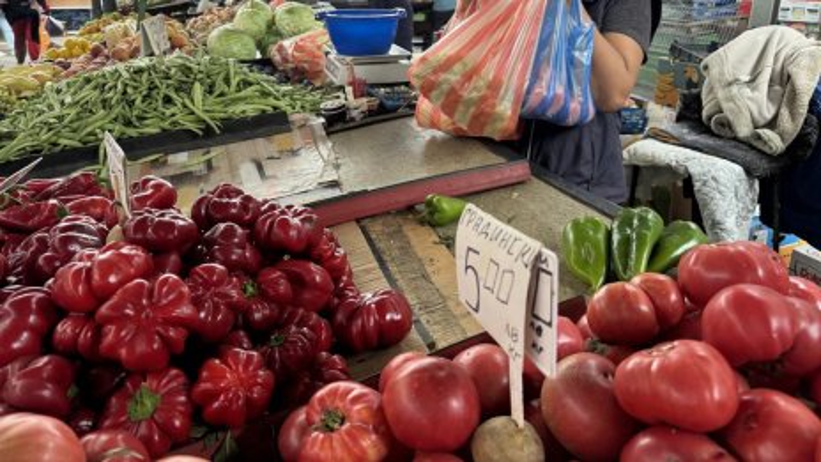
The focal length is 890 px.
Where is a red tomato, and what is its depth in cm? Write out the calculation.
Position in the image: (669, 381)
Opposite edges: (614, 377), (736, 393)
Span in the image = √((736 − 614)² + (393 − 377)²) = 123 px
Real span ≈ 9.6 cm
Distance from the camera = focal length × real span / span in the image = 890 × 9.6 / 123 = 69.5 cm
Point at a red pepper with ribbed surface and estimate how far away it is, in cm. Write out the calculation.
Position in the image: (153, 409)
Opposite edges: (103, 413), (191, 406)
Span in the image = √((191 − 103)² + (413 − 406)²) = 88 px
Real span ≈ 8.9 cm
Distance from the camera = focal length × real span / span in the image = 890 × 8.9 / 88 = 90.0 cm
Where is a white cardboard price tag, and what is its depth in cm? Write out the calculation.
Position in the image: (498, 285)
Opposite edges: (475, 206), (522, 423)
Span in the image = √((522 − 475)² + (423 − 206)²) = 222 px
Real span ≈ 19.1 cm
Distance from the camera = focal length × real span / span in the image = 890 × 19.1 / 222 = 76.6 cm
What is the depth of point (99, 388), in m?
0.92
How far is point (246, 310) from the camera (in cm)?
103.1
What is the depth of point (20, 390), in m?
0.86
